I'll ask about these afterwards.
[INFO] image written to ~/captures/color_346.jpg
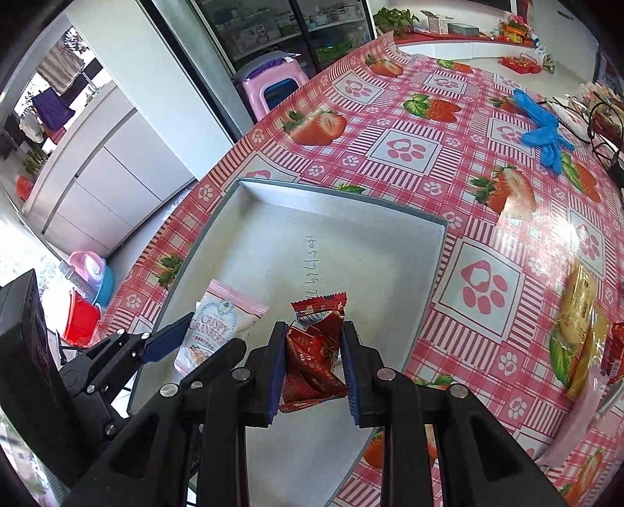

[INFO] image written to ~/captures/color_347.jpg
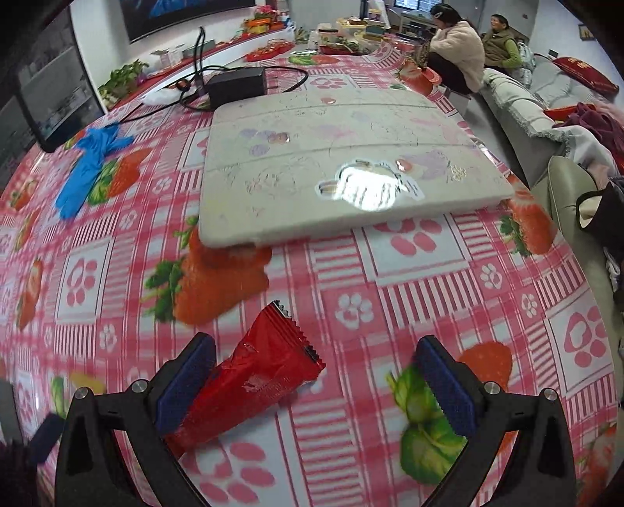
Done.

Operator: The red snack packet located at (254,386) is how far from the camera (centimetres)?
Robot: about 8.4cm
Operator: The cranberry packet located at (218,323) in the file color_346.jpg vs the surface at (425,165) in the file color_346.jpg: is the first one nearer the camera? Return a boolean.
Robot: true
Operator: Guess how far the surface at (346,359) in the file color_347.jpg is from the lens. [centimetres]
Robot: about 10.7cm
